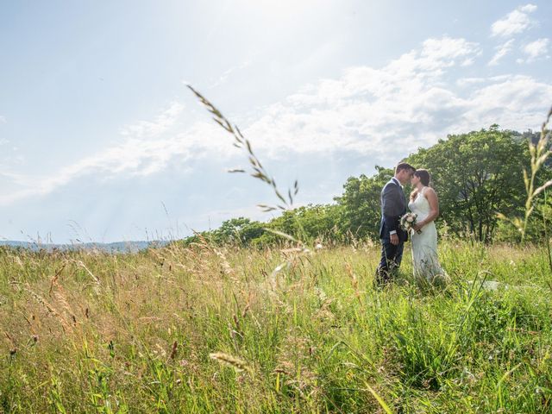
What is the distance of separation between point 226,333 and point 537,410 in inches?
84.8

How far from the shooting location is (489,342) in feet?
9.68

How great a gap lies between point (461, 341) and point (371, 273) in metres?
3.51

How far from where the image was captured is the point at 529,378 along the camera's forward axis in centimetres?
214

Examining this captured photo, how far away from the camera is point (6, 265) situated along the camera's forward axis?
25.2ft

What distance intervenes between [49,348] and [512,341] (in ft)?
12.4

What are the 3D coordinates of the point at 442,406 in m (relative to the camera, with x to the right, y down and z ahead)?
(0.89, 1.07, 1.95)

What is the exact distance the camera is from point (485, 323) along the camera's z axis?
3.10 meters

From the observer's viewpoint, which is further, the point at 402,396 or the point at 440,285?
the point at 440,285

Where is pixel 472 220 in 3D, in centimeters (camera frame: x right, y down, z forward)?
(1657, 113, 3075)

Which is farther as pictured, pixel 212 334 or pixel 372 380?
pixel 212 334

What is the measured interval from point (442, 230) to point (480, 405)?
5750 millimetres

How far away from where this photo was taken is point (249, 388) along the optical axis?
187 centimetres

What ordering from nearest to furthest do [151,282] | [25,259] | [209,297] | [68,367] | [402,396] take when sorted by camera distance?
1. [402,396]
2. [68,367]
3. [209,297]
4. [151,282]
5. [25,259]

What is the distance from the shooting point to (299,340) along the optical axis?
6.86ft

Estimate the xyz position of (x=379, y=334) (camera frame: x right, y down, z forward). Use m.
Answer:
(0.82, 1.02, 2.91)

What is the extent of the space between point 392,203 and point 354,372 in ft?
15.2

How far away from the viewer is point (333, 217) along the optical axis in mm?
37125

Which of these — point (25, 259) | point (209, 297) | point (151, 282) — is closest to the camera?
point (209, 297)

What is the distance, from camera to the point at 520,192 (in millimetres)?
29438

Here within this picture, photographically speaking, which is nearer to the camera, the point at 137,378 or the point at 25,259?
the point at 137,378

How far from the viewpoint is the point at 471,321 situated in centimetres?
300

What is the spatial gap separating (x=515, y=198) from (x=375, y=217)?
442 inches
